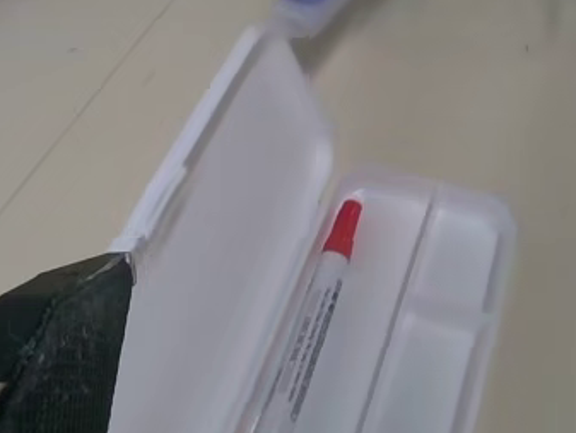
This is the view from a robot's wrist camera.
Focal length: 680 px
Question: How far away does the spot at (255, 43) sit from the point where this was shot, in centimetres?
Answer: The camera is 25.4 centimetres from the spot at (255, 43).

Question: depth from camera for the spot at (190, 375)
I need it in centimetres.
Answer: Maybe 24.5 centimetres.

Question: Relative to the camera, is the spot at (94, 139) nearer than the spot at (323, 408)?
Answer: Nope.

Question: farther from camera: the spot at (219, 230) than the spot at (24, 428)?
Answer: Yep.

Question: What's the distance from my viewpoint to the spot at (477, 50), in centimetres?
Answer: I'd estimate 37.4 centimetres.

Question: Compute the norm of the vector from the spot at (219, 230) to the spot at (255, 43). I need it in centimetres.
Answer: It's about 7.1 centimetres.

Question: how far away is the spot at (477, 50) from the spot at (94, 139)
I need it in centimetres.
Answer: Roughly 21.6 centimetres.

